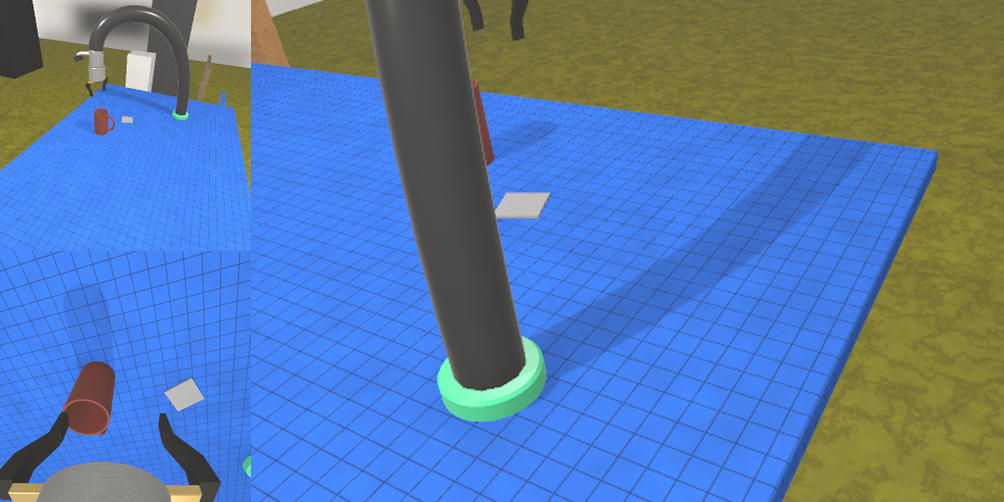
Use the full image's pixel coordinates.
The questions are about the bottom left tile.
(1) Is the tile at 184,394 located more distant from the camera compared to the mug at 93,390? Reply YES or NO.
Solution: YES
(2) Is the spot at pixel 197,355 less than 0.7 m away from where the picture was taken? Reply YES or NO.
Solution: YES
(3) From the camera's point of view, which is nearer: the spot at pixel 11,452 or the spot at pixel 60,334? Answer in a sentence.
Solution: When the spot at pixel 11,452 and the spot at pixel 60,334 are compared by distance to the camera, the closer is the spot at pixel 60,334.
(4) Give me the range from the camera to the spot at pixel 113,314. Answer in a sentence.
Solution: The z-distance from the camera to the spot at pixel 113,314 is 0.285 m.
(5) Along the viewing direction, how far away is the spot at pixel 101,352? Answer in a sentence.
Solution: The depth of the spot at pixel 101,352 is 0.319 m.
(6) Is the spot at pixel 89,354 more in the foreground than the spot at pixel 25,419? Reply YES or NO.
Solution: YES
